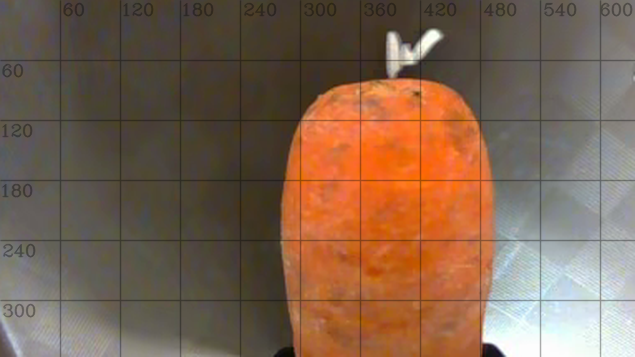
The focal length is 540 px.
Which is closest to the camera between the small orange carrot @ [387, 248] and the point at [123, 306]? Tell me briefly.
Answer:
The closer one is the small orange carrot @ [387, 248].
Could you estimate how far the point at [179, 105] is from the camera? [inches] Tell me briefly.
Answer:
Somewhere near 3.5 in.
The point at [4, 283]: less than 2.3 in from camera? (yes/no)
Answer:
No
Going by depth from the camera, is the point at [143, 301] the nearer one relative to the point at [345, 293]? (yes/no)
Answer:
No
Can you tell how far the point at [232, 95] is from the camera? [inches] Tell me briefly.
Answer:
About 3.5 in.
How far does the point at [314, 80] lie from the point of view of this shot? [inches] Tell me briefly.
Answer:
Its depth is about 3.4 in.
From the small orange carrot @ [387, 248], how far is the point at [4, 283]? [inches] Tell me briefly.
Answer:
2.8 in
